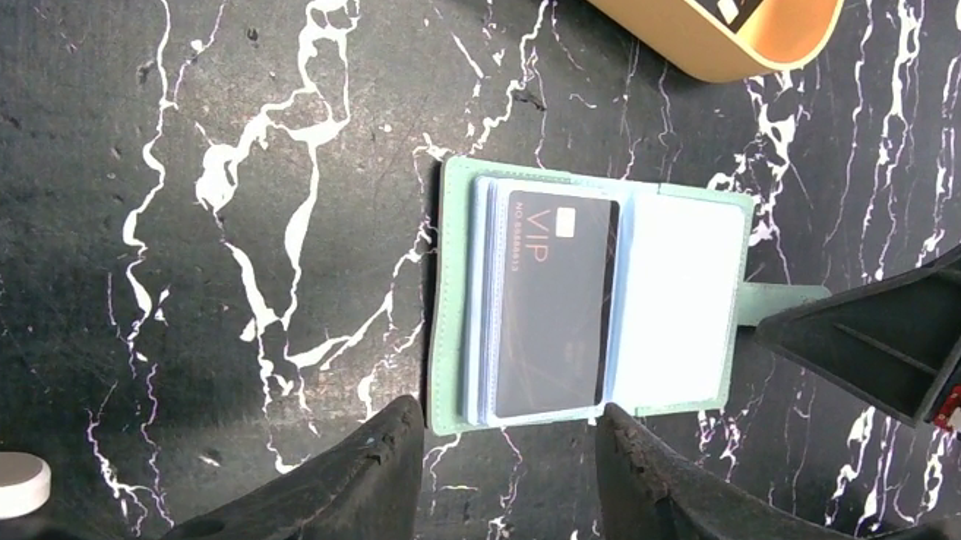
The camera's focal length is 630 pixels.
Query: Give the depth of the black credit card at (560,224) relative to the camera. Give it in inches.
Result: 9.6 inches.
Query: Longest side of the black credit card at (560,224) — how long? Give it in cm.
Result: 8.5 centimetres.
